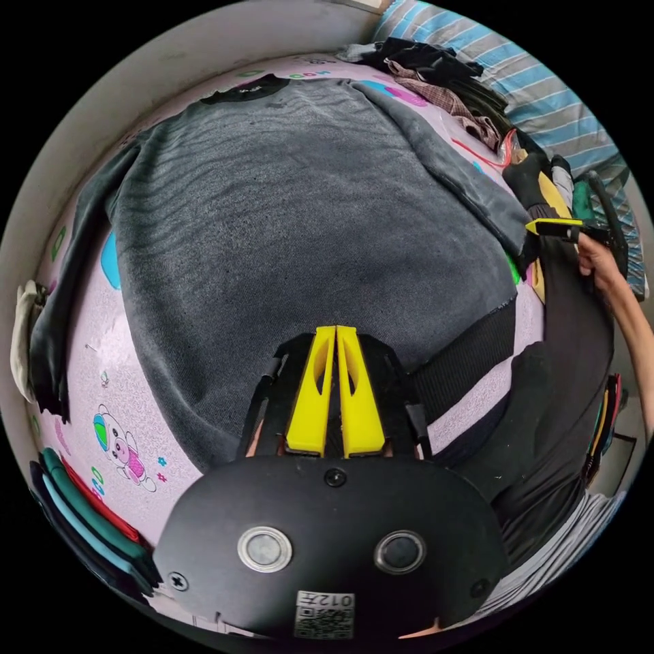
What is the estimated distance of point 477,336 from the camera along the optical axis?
0.224 metres

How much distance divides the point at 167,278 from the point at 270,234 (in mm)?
128

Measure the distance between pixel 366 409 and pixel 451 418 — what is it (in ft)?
0.744

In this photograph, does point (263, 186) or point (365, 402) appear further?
point (263, 186)

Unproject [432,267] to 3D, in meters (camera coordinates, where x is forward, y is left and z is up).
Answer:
(0.212, -0.128, 0.082)

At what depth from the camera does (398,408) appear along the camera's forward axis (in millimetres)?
73

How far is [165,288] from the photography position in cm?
16.3

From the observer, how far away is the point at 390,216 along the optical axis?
20.7 centimetres

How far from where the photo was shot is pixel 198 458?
0.159m

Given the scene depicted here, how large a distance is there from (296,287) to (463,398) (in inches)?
10.43

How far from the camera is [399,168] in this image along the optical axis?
0.707 feet

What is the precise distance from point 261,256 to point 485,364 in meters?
0.329

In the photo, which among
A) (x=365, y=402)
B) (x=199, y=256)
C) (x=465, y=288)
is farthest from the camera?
(x=465, y=288)

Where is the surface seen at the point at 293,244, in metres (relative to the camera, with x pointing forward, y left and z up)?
(0.186, 0.037, 0.093)

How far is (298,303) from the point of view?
186mm

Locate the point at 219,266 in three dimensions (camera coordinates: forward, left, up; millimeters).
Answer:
(173, 114, 70)

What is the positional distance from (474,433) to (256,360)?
1.031 feet

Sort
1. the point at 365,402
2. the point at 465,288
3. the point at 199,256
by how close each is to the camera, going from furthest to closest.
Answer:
the point at 465,288, the point at 199,256, the point at 365,402

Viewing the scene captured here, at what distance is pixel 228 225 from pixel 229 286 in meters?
0.073

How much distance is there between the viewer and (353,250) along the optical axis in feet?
0.644

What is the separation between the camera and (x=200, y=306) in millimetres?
170

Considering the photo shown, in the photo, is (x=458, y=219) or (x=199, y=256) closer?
(x=199, y=256)
